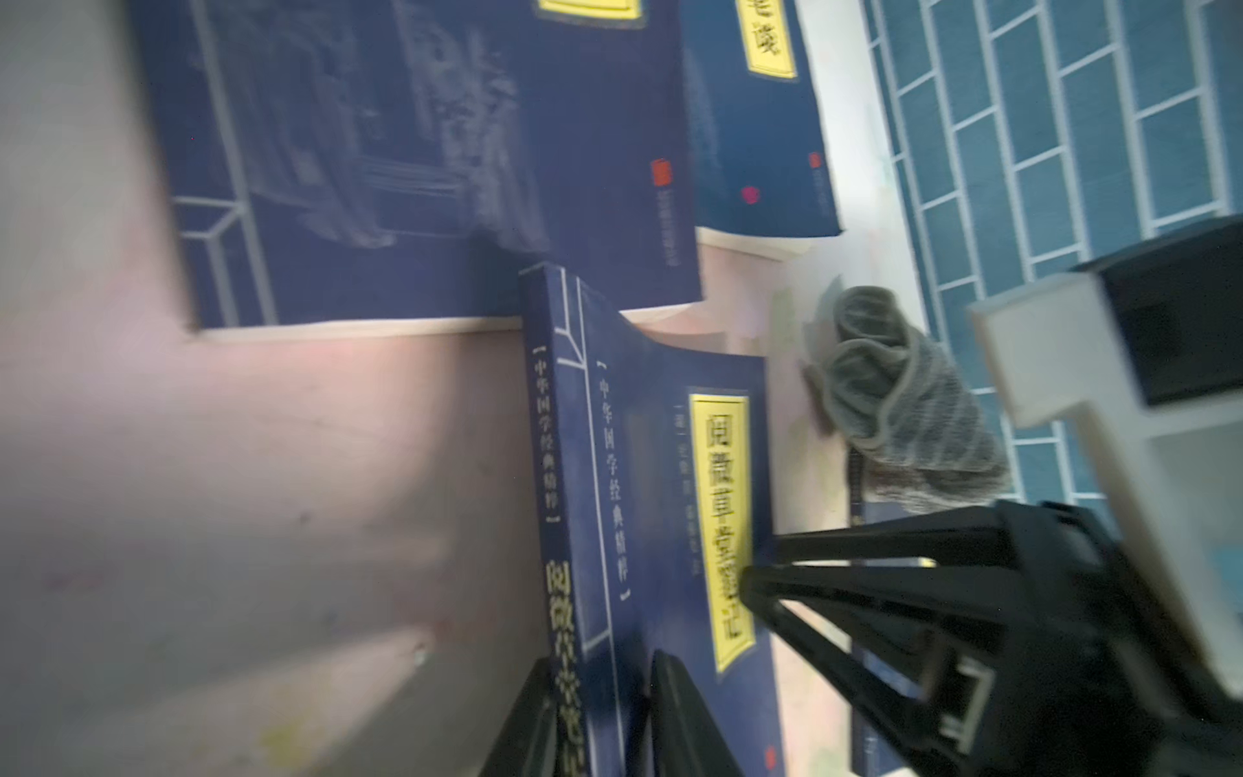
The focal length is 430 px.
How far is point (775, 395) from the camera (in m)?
0.22
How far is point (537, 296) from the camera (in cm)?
8.0
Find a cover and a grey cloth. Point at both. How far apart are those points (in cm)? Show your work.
Cover: at (403, 147), depth ~ 9.4 cm
Grey cloth: at (900, 403), depth ~ 24.3 cm
Offset across the image ~ 21.3 cm
Depth offset = 24.3 - 9.4 = 14.9 cm
Total distance = sqrt(offset across the image**2 + depth offset**2) = sqrt(21.3**2 + 14.9**2) = 26.0 cm
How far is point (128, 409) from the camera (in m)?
0.07
